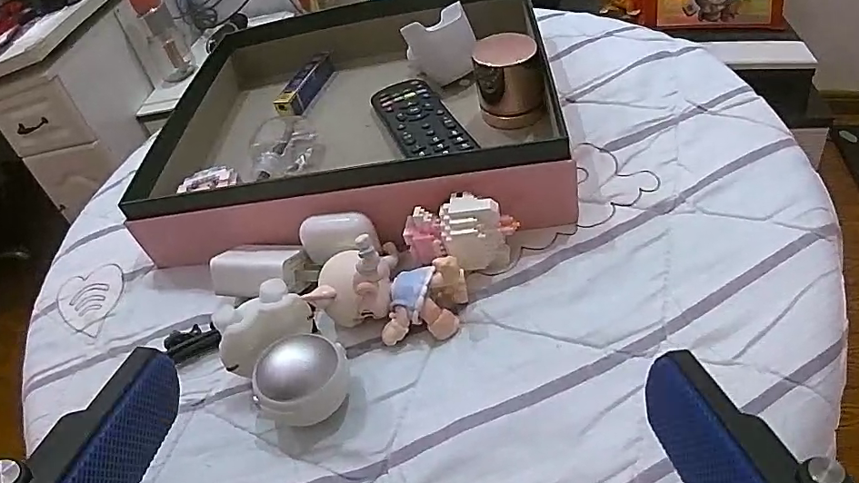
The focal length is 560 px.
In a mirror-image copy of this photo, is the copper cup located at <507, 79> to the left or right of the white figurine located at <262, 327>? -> left
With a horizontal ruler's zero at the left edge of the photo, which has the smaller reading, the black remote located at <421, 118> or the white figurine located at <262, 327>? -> the white figurine
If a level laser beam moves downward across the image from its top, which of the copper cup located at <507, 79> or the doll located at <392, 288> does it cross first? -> the copper cup
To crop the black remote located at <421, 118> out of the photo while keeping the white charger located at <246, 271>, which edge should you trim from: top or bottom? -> top
